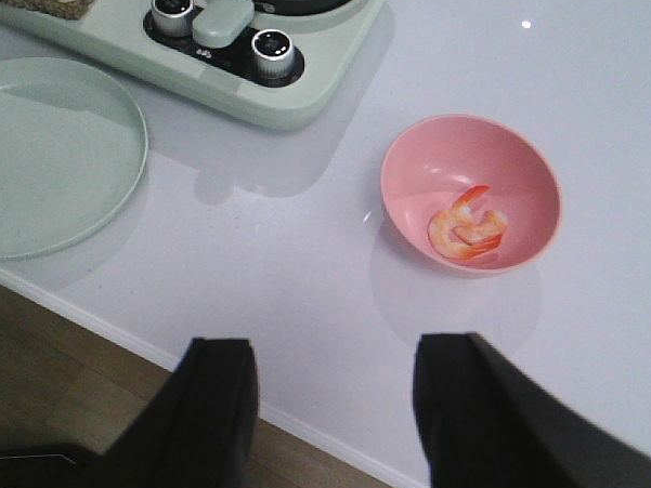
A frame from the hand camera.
the spot at pixel x=263, y=132 depth from viewpoint = 46.2 centimetres
sensor-to-spot at pixel x=218, y=231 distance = 41.7 centimetres
the spot at pixel x=173, y=308 range from camera = 38.8 centimetres
the spot at pixel x=519, y=426 to the spot at pixel x=173, y=308 straight line = 33.5 centimetres
farther one between the spot at pixel x=519, y=426 and the spot at pixel x=502, y=42 = the spot at pixel x=502, y=42
the spot at pixel x=320, y=277 depth from viewpoint = 40.9 centimetres
